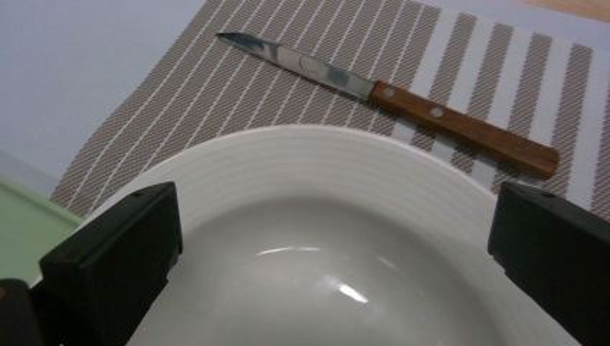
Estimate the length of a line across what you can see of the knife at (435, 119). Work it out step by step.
True size: about 20.2 cm
Endpoints: (219, 33), (556, 167)
Size in the image = sqrt((556 - 219)^2 + (167 - 33)^2) = 363 px
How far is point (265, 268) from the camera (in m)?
0.138
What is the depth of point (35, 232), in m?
0.158
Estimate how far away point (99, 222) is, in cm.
6.7
